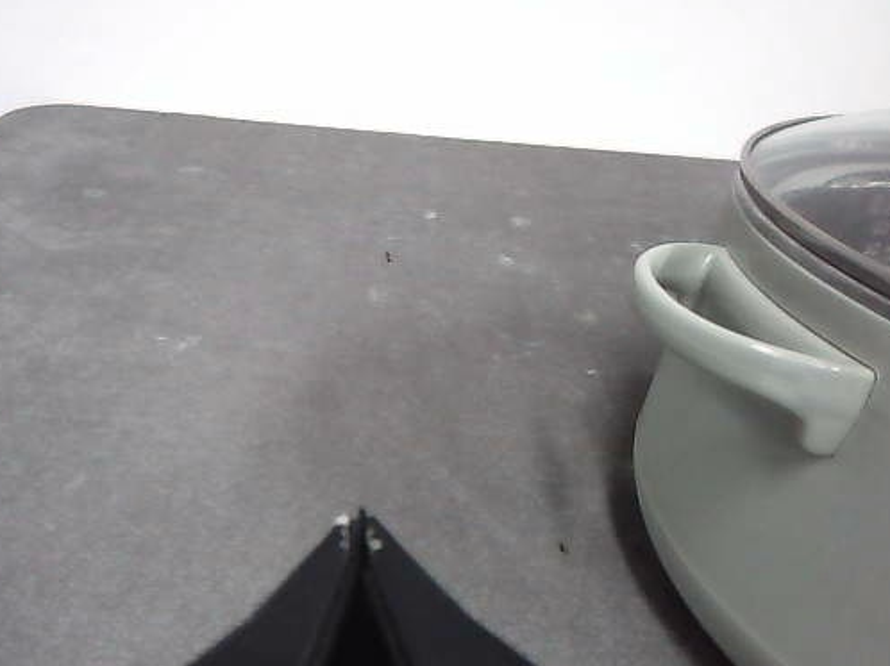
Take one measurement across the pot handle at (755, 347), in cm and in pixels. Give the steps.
True size ~ 7.0 cm
Endpoints: (641, 254), (852, 426)
Size in the image = sqrt((852 - 641)**2 + (426 - 254)**2) = 272 px
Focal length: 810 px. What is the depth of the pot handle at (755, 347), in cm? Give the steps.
Depth = focal length * true size / size in the image = 810 * 7.0 / 272 = 20.8 cm
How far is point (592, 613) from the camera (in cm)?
28.1
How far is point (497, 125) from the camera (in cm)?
73.6
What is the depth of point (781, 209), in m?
0.221
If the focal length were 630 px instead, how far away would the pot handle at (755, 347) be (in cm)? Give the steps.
Depth = focal length * true size / size in the image = 630 * 7.0 / 272 = 16.2 cm
